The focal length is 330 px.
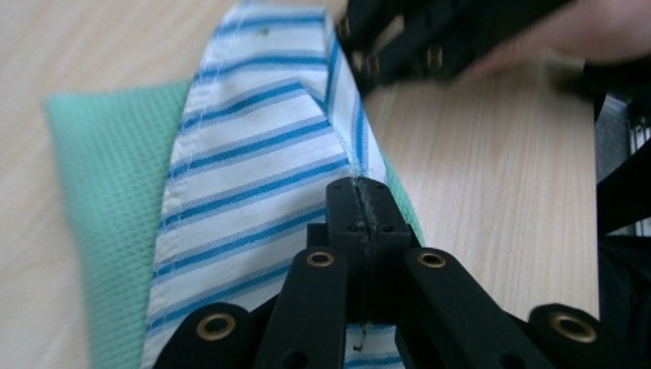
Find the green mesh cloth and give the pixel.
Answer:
(108, 223)

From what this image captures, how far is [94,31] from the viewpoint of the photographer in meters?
0.17

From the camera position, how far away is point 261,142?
142 millimetres

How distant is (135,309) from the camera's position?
126 millimetres

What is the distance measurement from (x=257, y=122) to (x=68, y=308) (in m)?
0.10

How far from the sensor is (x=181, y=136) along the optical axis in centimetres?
15.0

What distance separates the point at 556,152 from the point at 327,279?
8.03 inches

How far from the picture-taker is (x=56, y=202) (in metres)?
0.14

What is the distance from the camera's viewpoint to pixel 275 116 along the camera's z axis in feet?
0.48

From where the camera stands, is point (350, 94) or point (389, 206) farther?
point (350, 94)

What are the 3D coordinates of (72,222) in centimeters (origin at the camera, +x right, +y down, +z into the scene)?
(-10.4, 1.5, 13.6)

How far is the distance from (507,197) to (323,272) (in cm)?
15.7

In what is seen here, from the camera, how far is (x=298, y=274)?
0.07 m

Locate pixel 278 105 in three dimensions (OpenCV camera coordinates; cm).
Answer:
(-2.1, -3.5, 14.8)

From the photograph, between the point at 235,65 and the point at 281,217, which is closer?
the point at 281,217

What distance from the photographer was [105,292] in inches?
5.09

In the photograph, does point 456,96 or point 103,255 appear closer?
point 103,255

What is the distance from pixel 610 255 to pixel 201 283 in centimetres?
33.4
